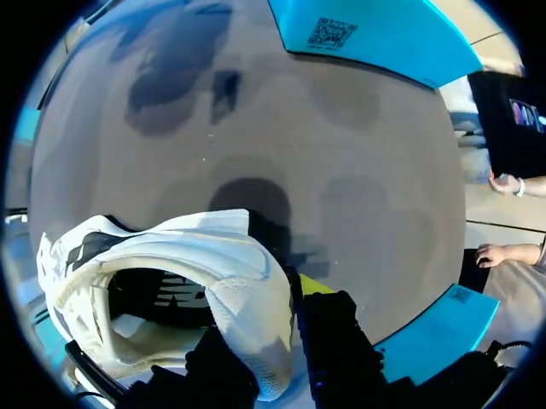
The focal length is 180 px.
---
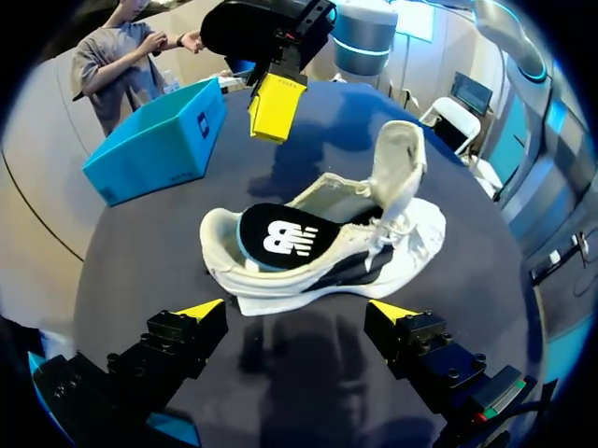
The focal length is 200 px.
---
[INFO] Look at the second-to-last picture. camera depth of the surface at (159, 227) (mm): 128
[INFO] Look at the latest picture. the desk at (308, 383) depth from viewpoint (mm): 160
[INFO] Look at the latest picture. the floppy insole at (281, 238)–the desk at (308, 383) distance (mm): 156
